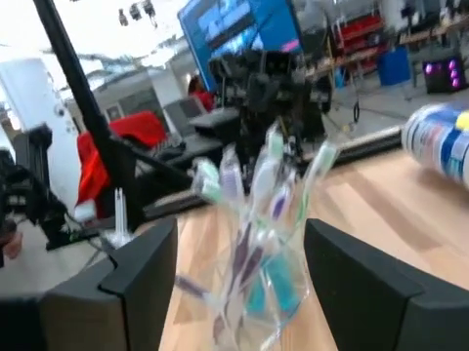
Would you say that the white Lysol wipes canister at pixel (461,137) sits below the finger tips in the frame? No.
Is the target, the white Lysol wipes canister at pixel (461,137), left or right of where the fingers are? Right.
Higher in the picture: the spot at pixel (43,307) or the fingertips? The fingertips.
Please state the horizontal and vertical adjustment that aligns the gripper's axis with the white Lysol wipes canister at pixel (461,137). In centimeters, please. Right: 31.5 centimeters, down: 4.1 centimeters.
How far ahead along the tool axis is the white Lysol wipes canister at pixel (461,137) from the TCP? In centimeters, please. Around 30.9 centimeters.
